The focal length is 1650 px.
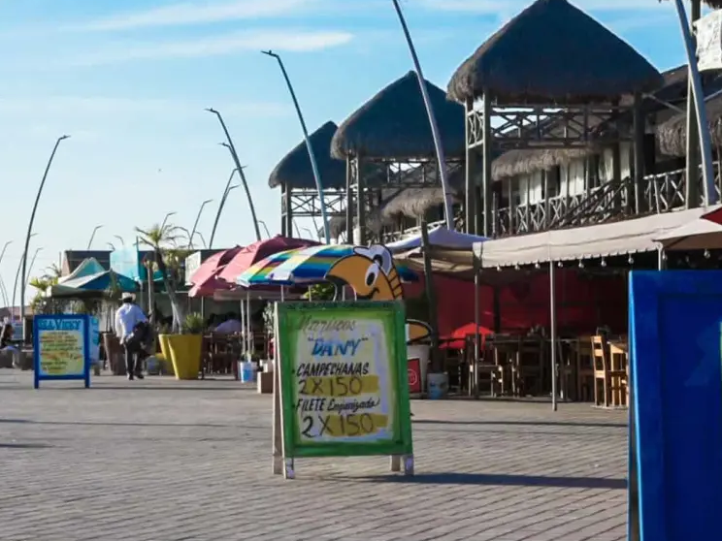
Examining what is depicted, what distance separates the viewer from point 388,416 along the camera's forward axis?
471 inches

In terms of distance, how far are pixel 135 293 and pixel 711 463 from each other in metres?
43.5

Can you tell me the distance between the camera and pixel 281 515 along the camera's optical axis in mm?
9817

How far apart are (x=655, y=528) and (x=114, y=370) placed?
3024 centimetres

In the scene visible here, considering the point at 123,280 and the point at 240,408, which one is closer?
the point at 240,408

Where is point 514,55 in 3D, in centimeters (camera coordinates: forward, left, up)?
(3687, -342, 479)

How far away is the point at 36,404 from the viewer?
73.4 feet

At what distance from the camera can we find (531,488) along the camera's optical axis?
11.0 meters

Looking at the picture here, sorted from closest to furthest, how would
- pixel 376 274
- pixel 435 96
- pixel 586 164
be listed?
pixel 376 274, pixel 586 164, pixel 435 96

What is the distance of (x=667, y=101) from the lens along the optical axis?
37836 mm

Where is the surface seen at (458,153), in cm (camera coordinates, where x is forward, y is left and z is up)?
(5171, -305, 365)

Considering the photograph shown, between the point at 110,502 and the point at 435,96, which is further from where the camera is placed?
the point at 435,96

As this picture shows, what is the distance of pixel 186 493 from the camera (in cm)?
1094

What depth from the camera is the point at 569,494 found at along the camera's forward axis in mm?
10645

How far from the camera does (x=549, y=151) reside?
137ft

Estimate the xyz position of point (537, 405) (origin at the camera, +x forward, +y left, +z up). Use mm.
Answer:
(20272, -2153, -1655)

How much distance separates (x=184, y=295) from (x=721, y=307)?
45.3 m

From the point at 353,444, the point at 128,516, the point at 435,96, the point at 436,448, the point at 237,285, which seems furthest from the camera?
the point at 435,96

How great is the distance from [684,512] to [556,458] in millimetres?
7060

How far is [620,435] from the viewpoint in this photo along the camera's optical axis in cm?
1524

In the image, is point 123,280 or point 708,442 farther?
point 123,280

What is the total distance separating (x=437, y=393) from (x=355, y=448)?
10530 millimetres

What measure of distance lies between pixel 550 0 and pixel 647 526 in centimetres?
3331
